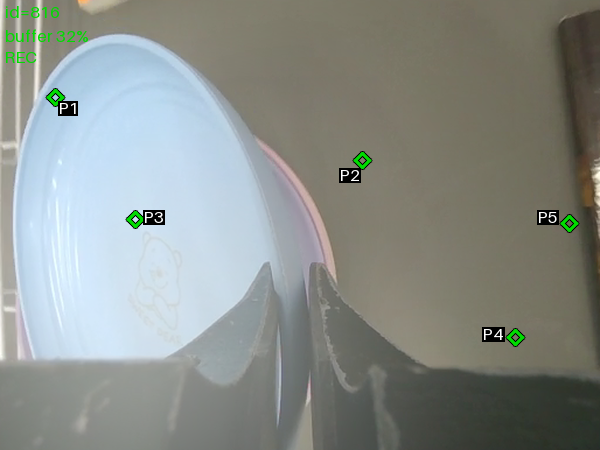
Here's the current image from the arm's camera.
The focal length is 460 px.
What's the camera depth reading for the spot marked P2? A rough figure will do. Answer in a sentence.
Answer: By my estimate, the spot marked P2 is 260 mm from the camera.
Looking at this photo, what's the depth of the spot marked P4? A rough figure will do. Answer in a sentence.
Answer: The depth at the spot marked P4 is 237 mm.
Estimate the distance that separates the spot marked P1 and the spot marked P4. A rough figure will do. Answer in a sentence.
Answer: The spot marked P4 lies at a distance from the spot marked P1 of about 251 mm.
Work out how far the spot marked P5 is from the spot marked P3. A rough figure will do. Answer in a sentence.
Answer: The estimated distance from the spot marked P3 to the spot marked P5 is 213 mm.
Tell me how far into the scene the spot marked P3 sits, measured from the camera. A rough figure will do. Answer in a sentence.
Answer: The camera is separated from the spot marked P3 by 208 mm.
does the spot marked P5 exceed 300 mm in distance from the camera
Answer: No
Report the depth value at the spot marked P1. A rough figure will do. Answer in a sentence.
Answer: The range from the camera to the spot marked P1 is 200 mm.
